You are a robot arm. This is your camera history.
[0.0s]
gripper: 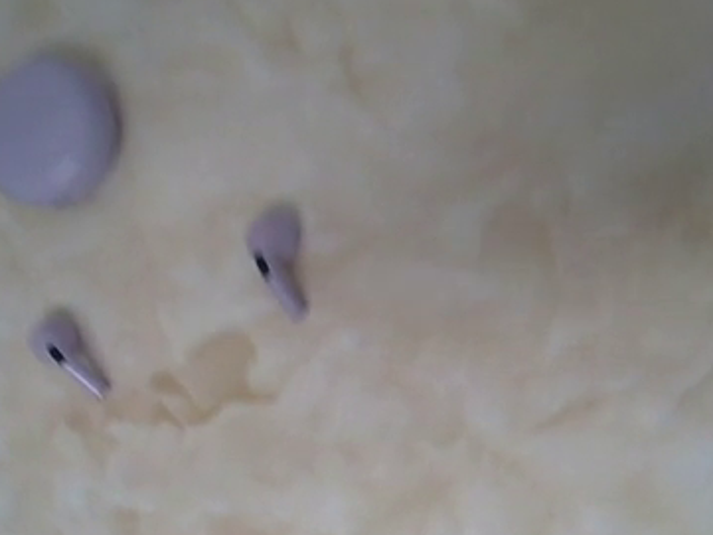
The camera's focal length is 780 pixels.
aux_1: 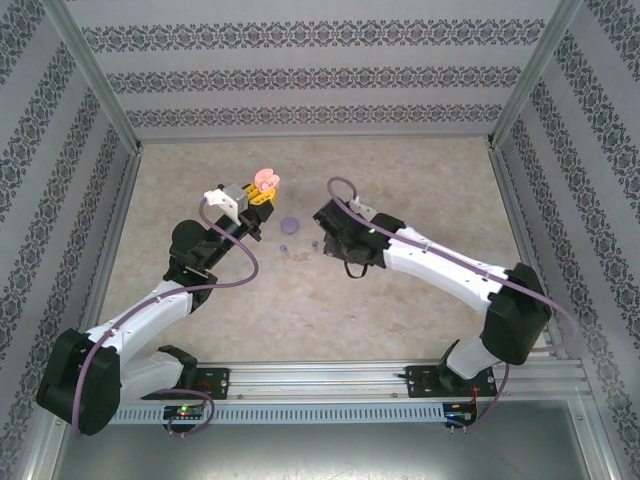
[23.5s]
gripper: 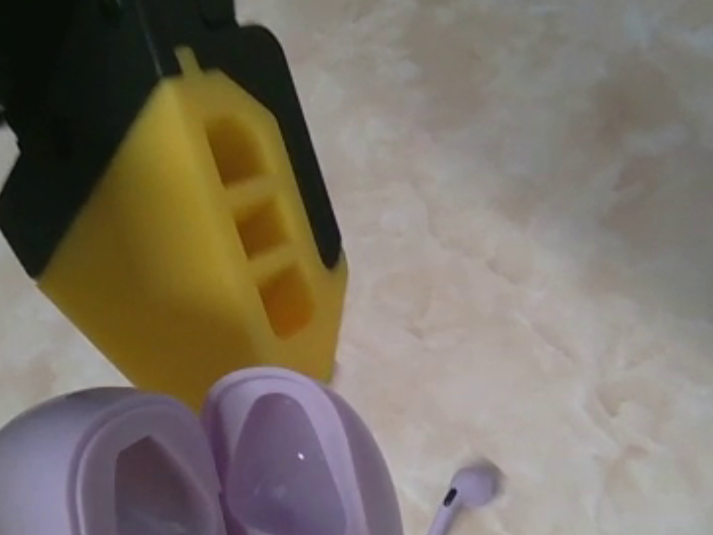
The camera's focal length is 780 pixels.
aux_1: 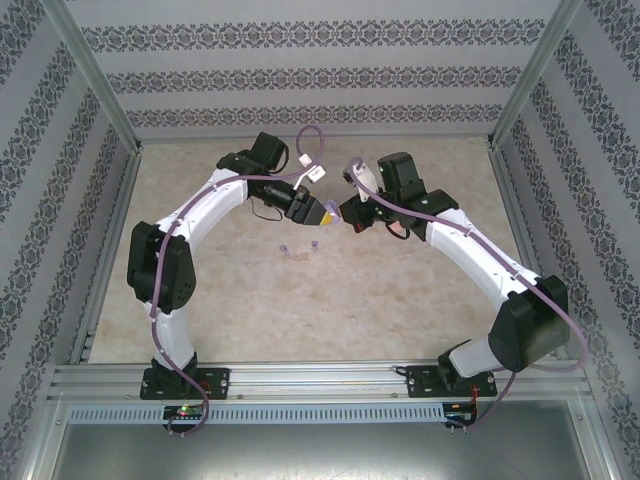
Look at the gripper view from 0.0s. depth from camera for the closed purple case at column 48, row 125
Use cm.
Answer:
Around 25.7 cm
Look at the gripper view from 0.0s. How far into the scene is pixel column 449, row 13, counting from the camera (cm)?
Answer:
Around 23.9 cm
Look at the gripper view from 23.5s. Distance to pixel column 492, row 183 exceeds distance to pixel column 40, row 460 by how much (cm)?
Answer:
Around 27.9 cm
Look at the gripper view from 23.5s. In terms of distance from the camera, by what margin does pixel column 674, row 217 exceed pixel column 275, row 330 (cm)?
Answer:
Around 20.6 cm
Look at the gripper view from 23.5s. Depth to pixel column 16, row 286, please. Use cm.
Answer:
Around 42.0 cm
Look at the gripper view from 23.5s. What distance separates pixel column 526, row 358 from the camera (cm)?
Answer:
Around 31.7 cm
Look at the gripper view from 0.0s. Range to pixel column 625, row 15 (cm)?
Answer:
Around 22.3 cm
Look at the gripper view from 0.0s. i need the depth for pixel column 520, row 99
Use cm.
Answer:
Around 23.0 cm
